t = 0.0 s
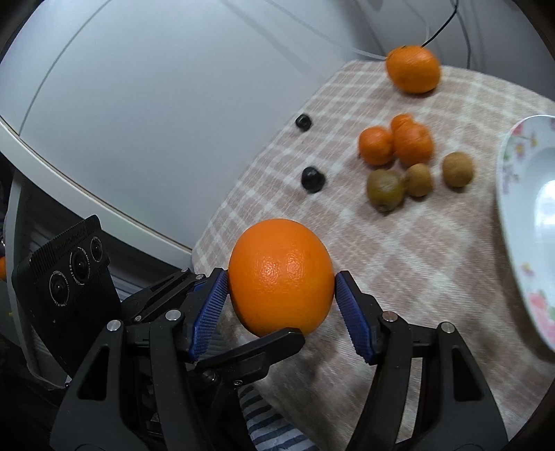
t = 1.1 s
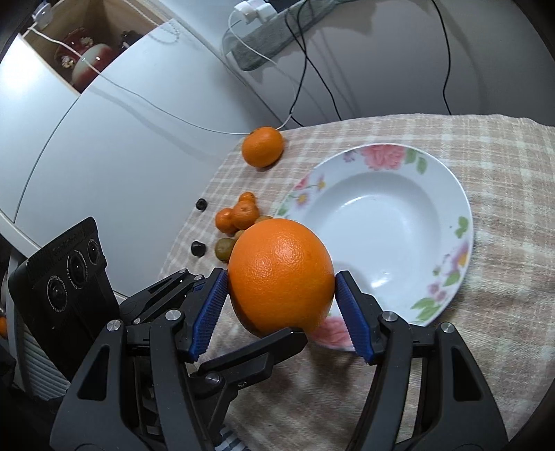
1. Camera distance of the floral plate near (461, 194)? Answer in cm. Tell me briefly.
It's 10.8 centimeters away.
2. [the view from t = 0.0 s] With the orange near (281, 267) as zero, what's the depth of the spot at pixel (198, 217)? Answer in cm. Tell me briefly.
Just about 24.5 centimeters.
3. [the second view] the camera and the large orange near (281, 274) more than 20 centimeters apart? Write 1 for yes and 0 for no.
0
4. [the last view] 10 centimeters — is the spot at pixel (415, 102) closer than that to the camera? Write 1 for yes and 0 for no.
0
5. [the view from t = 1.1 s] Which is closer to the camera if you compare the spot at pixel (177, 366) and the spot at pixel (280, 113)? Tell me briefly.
the spot at pixel (177, 366)
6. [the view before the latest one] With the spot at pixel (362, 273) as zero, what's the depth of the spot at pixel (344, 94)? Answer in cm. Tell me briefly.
The spot at pixel (344, 94) sits 12.1 centimeters further back.
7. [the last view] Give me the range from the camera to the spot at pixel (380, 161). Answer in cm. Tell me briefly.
Roughly 17.9 centimeters from the viewpoint.
